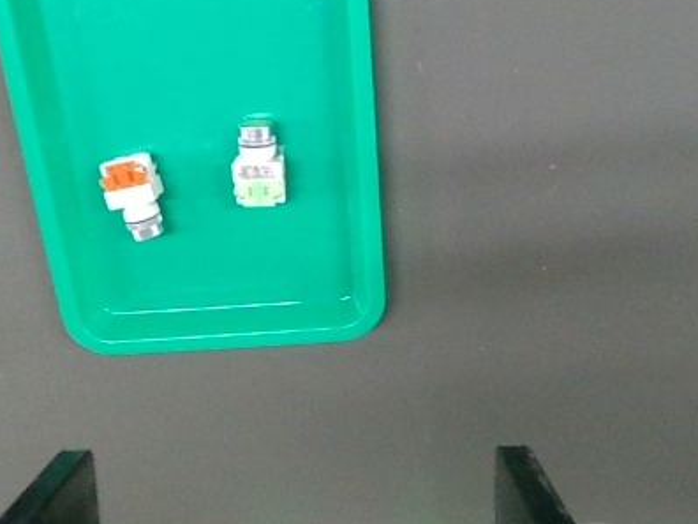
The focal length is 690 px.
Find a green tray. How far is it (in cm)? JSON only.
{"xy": [150, 25], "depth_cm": 50.5}
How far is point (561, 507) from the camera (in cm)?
12.3
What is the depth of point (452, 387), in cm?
61.1
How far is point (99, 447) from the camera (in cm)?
63.3
